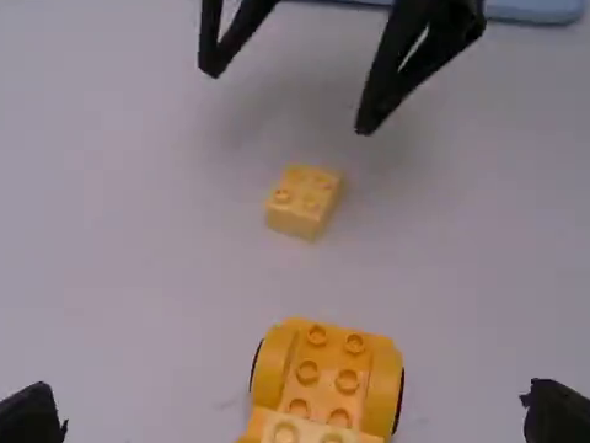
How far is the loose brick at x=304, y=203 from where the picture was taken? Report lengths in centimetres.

25.7 centimetres.

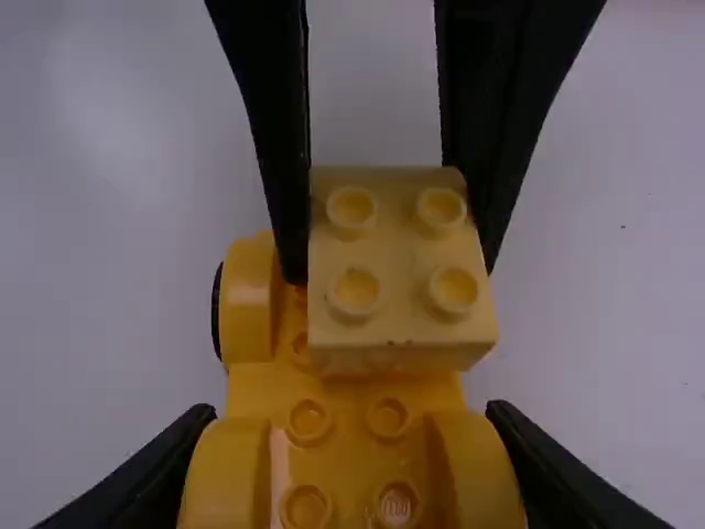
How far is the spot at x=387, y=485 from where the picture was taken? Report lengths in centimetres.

7.5 centimetres.

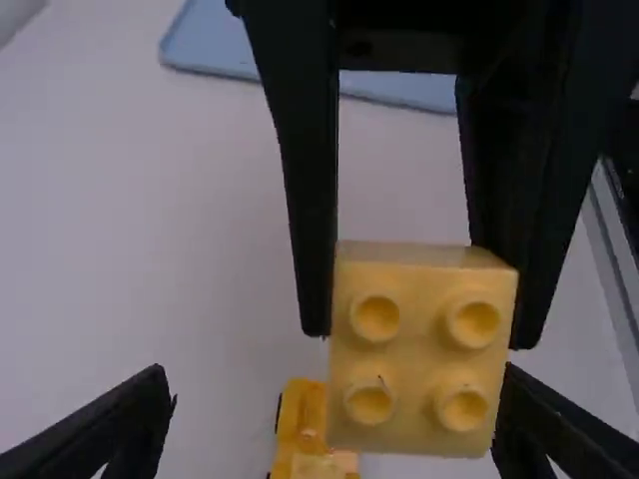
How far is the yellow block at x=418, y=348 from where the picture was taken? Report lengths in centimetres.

6.5 centimetres.

